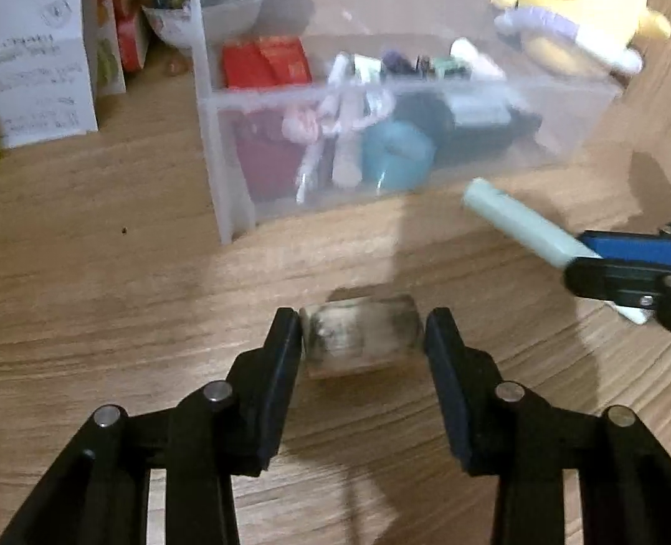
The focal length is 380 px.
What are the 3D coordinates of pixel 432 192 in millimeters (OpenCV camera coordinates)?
(55, -45, 209)

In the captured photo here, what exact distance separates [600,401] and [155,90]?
0.342 m

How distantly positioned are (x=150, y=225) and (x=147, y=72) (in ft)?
0.531

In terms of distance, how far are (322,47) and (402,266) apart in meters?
0.194

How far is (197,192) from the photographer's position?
191 mm

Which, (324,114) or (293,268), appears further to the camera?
(293,268)

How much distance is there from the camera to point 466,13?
26.4 cm

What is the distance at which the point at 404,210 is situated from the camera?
200 mm

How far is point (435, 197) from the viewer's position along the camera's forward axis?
207 millimetres

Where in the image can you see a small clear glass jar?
(362, 334)

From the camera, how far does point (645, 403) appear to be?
147 millimetres

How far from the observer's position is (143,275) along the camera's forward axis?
0.162m

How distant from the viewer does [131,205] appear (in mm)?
182

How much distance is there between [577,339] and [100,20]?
1.153ft

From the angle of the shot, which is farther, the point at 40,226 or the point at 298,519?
the point at 40,226

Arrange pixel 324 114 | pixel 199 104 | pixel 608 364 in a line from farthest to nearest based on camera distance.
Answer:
pixel 608 364 > pixel 324 114 > pixel 199 104

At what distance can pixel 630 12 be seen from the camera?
0.741 ft

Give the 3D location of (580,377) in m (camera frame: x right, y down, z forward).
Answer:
(0.118, 0.056, 0.155)
